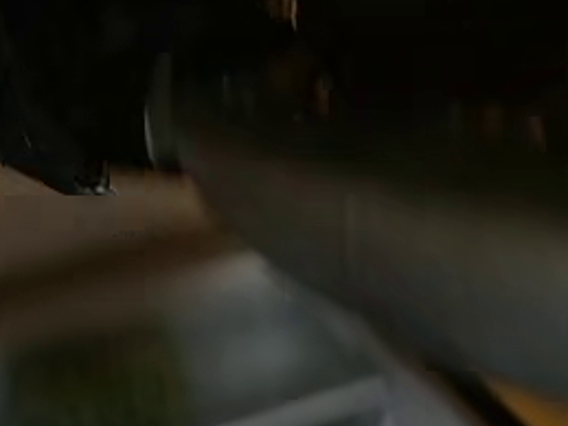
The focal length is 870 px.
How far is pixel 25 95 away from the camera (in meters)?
0.089

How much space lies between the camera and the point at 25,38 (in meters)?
0.086

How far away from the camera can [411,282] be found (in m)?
0.292

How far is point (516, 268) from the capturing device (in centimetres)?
25.9
